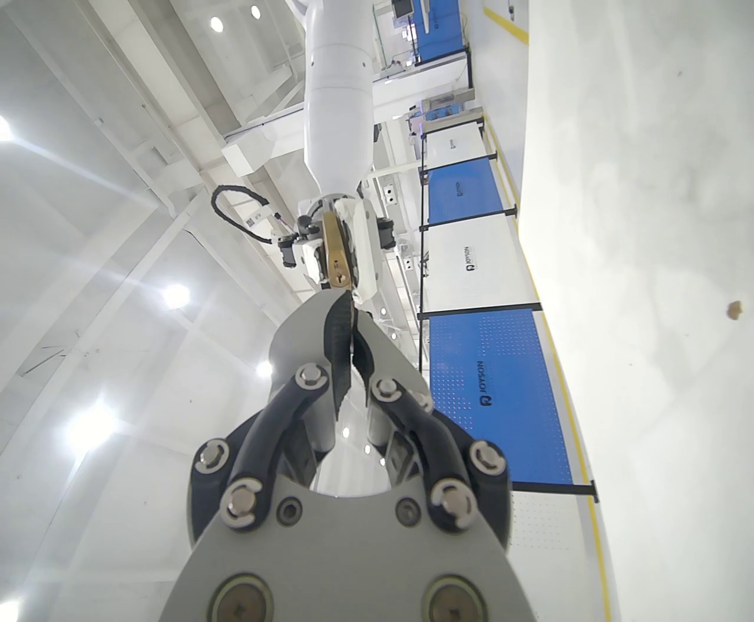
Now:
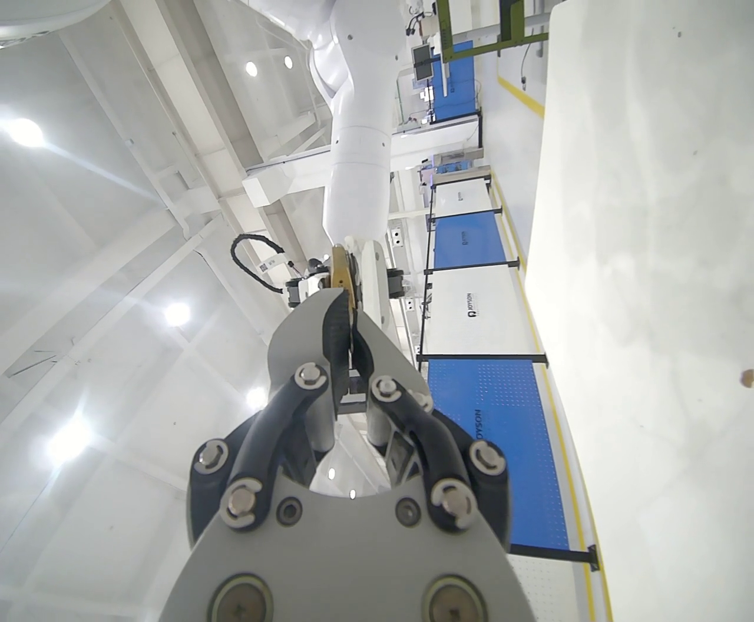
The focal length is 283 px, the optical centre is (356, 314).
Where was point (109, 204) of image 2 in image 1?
[89, 191]
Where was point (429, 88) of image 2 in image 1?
[411, 26]
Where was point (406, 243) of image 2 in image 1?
[400, 200]
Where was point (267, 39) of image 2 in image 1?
out of view
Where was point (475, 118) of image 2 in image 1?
[462, 55]
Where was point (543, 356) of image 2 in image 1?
[539, 303]
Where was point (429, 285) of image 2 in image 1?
[425, 242]
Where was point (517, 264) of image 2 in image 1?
[514, 211]
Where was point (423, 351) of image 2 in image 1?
[423, 309]
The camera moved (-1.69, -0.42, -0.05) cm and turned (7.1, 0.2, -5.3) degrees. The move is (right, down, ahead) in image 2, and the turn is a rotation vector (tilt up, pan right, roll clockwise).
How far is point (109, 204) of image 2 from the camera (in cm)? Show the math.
Match in image 1: (89, 191)
Lens distortion: too large to triangulate
Depth ≈ 278.6 cm
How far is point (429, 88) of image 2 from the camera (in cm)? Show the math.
Match in image 1: (411, 26)
Lens distortion: too large to triangulate
Depth ≈ 505.8 cm
